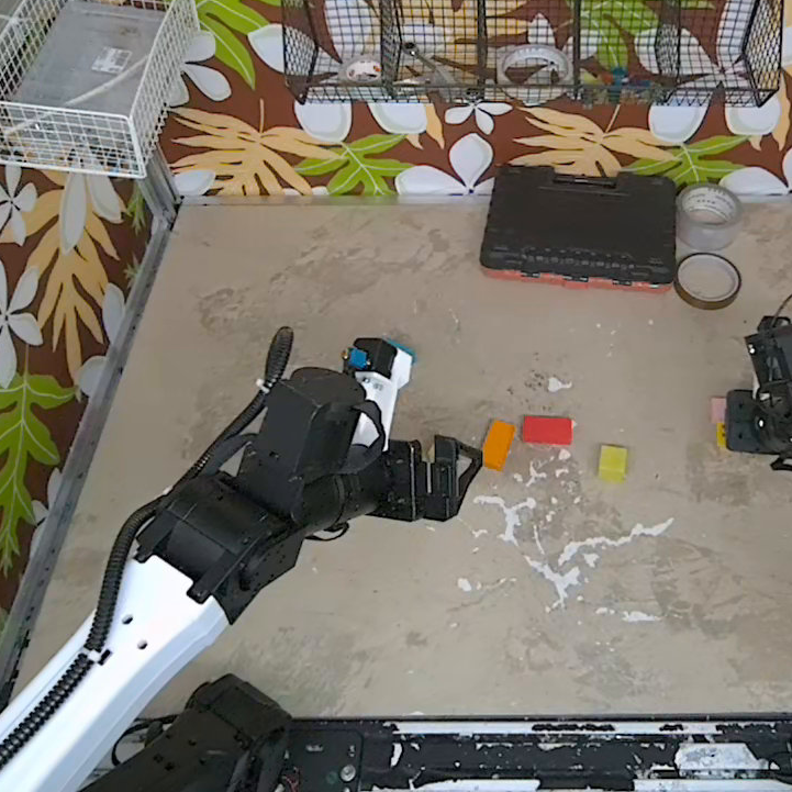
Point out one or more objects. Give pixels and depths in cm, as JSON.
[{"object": "white wire basket", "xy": [78, 62], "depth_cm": 87.8}, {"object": "black tool case", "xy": [543, 224], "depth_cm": 114.9}, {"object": "white tape roll in basket", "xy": [523, 62], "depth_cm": 100.2}, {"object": "brown tape roll", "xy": [703, 280], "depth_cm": 112.0}, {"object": "clear glass jar", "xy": [705, 215], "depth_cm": 120.2}, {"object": "black wire basket", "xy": [419, 12], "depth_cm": 99.1}]
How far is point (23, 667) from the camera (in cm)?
82.8
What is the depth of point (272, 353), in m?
0.60
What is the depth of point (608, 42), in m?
1.01
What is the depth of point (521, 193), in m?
1.18
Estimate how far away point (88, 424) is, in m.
1.05
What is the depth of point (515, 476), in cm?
94.5
